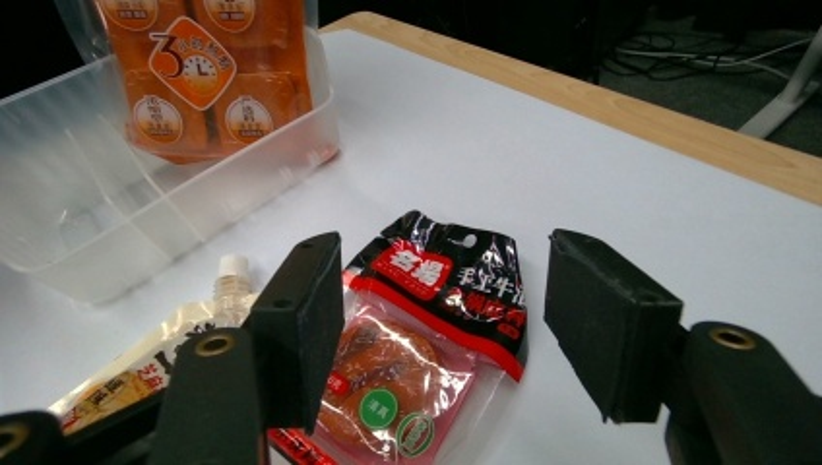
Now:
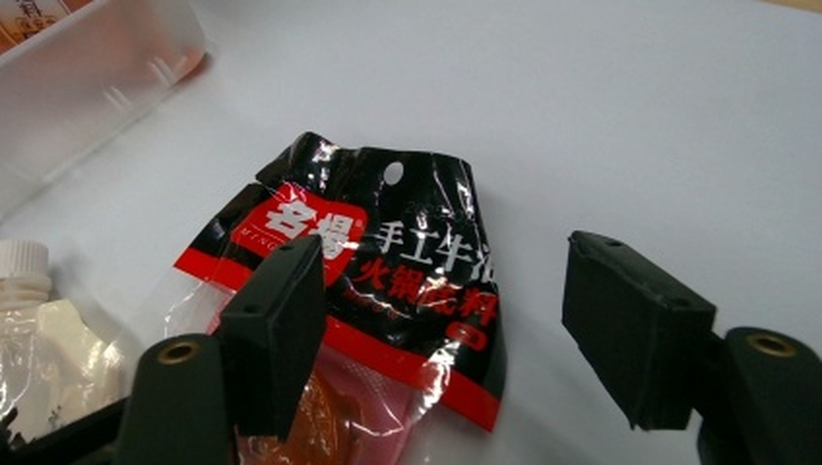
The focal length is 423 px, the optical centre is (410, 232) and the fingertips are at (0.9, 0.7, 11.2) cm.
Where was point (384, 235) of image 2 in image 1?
[462, 274]
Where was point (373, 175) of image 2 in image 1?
[456, 240]
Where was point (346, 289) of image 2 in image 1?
[441, 302]
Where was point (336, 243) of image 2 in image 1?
[432, 277]
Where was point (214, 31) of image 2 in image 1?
[344, 135]
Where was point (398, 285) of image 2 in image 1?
[470, 302]
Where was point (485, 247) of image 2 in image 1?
[521, 286]
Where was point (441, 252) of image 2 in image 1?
[495, 287]
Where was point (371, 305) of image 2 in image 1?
[455, 311]
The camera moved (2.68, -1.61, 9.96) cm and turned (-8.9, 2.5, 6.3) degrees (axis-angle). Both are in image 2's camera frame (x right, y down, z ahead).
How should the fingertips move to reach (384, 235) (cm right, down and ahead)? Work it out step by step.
In image 1: (462, 274)
Lens distortion: small
Without the rotation = (462, 274) rotated by (8.9, -2.5, -6.3) degrees = (444, 203)
Disparity in x = 444 - 384 = 60 px
Pixels from centre = 444 - 410 = 34 px
Depth = (focal length * move right - pixels from centre * move ahead) / disparity = (423 * 2.68 - 34 * 9.96) / 60 = (1133.64 - 338.64) / 60 = 795 / 60 = 13.2 cm
Right of the camera = (x - centre x) * depth / focal length = (384 - 410) * 13.2 / 423 = -0.8 cm
Down from the camera = (y - centre y) * depth / focal length = (235 - 232) * 13.2 / 423 = 0.1 cm
Offset = (right, down, depth) - fingertips = (-0.8, 0.1, 13.2) - (0.9, 0.7, 11.2) = (-1.7, -0.6, 2.0) cm
Between the fingers? no
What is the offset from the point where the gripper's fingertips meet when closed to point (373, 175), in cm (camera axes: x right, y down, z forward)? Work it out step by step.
In image 1: (456, 240)
Lens distortion: small
Without the rotation = (456, 240) rotated by (8.9, -2.5, -6.3) degrees = (435, 170)
Disparity in x = 435 - 373 = 62 px
Pixels from centre = 435 - 410 = 25 px
Depth = (focal length * move right - pixels from centre * move ahead) / disparity = (423 * 2.68 - 25 * 9.96) / 62 = (1133.64 - 249) / 62 = 884.64 / 62 = 14.3 cm
Right of the camera = (x - centre x) * depth / focal length = (373 - 410) * 14.3 / 423 = -1.3 cm
Down from the camera = (y - centre y) * depth / focal length = (175 - 232) * 14.3 / 423 = -1.9 cm
Offset = (right, down, depth) - fingertips = (-1.3, -1.9, 14.3) - (0.9, 0.7, 11.2) = (-2.2, -2.6, 3.1) cm
Between the fingers? no
